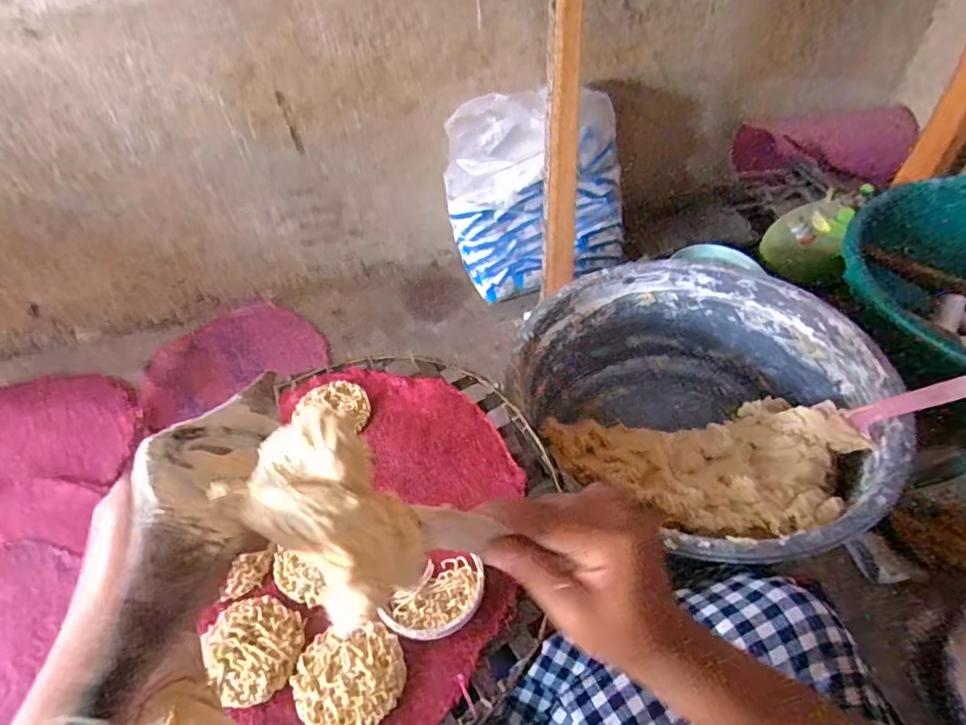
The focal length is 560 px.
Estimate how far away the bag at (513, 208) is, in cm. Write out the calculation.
Opposite edges: (526, 90), (526, 293)
Physical size ≈ 32.3 cm
Apparent size = 293 − 90 = 203 px
Distance = focal length × physical size / apparent size = 560 × 32.3 / 203 = 89.1 cm
